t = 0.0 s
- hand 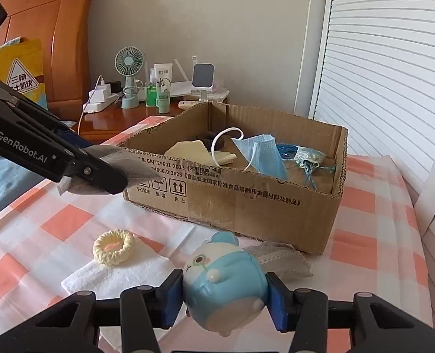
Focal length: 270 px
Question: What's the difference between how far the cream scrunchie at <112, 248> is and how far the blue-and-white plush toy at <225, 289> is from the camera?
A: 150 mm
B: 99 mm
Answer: A

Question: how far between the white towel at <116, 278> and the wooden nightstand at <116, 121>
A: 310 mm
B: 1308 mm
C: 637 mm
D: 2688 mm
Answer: C

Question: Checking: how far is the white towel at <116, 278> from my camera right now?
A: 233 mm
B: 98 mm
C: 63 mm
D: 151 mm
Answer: A

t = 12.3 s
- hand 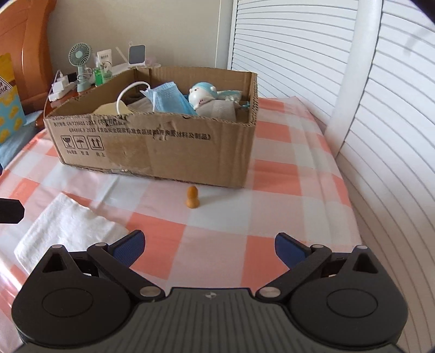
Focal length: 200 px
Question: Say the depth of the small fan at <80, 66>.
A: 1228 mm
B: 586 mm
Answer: B

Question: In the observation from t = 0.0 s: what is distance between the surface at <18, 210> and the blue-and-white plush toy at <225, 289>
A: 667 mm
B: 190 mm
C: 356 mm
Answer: C

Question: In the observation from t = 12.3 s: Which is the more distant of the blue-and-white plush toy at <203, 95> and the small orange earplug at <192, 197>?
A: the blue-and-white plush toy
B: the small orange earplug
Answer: A

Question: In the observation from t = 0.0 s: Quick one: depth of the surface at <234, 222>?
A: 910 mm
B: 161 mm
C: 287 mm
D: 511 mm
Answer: C

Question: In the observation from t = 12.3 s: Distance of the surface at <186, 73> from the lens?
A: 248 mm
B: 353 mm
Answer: B

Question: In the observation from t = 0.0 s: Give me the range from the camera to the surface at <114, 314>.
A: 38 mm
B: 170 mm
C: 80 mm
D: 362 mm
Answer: C

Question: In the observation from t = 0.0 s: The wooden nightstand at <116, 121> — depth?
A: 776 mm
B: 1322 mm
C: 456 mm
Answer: A

